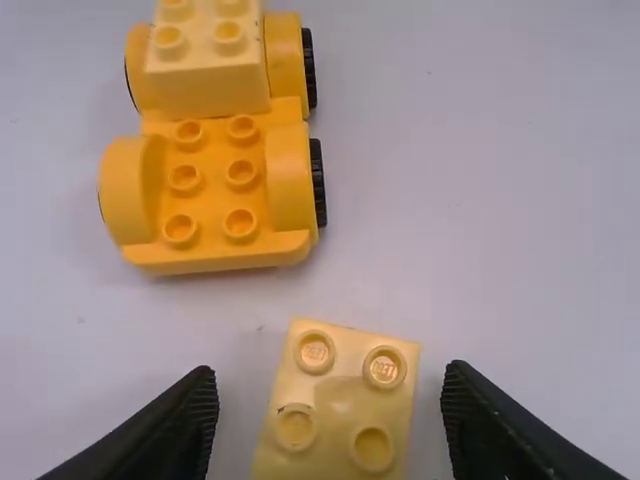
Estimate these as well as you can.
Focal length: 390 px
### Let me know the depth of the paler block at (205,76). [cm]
It's 10.8 centimeters away.

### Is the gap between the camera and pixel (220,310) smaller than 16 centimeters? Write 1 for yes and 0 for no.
1

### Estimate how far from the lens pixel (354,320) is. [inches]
Pixel (354,320) sits about 4.5 inches away.

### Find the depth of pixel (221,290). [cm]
The camera is 12.0 centimeters from pixel (221,290).

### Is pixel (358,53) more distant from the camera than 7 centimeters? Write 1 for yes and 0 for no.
1

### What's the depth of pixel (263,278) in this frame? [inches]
Maybe 4.8 inches.

